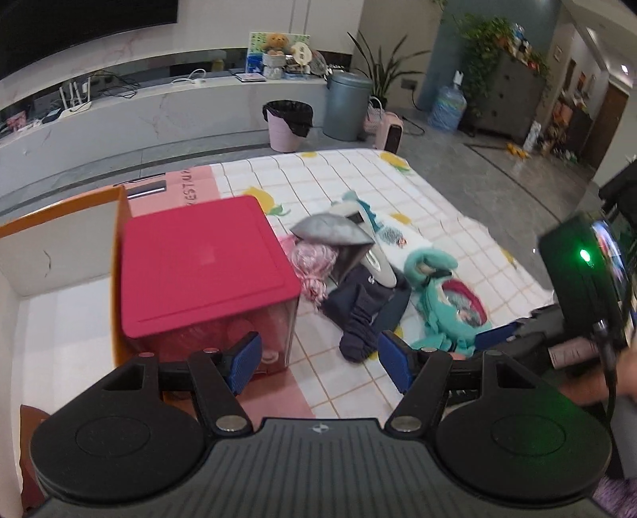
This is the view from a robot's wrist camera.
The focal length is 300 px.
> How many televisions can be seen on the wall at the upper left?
There is one television on the wall.
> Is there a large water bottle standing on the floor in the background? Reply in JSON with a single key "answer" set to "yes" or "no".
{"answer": "yes"}
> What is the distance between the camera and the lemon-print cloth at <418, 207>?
approx. 0.48m
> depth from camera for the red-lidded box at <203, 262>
approx. 0.19m
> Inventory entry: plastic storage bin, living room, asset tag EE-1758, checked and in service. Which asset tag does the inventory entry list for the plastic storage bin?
The asset tag listed for the plastic storage bin is EE-1758.
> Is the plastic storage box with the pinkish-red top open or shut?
Shut
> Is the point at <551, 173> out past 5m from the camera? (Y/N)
N
